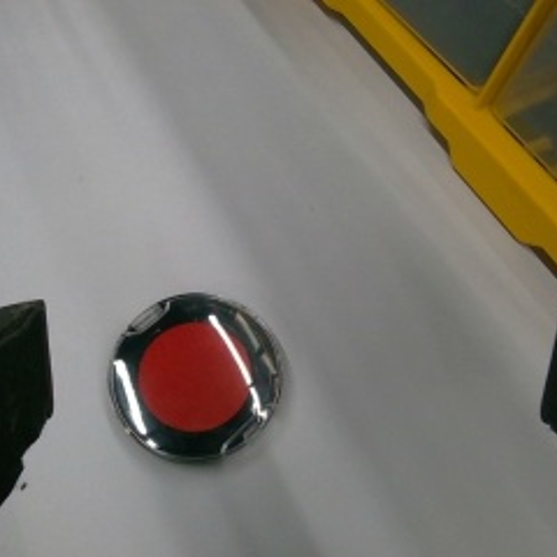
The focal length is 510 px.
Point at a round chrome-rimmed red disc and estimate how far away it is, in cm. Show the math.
Position in the image: (196, 377)
Edges: (110, 377), (281, 377)
Apparent span = 281 - 110 = 171 px
Physical span ≈ 6.2 cm
Depth = focal length * physical span / apparent span = 510 * 6.2 / 171 = 18.5 cm
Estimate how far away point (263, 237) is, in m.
0.217
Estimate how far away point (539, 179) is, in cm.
21.1
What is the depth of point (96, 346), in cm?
19.0
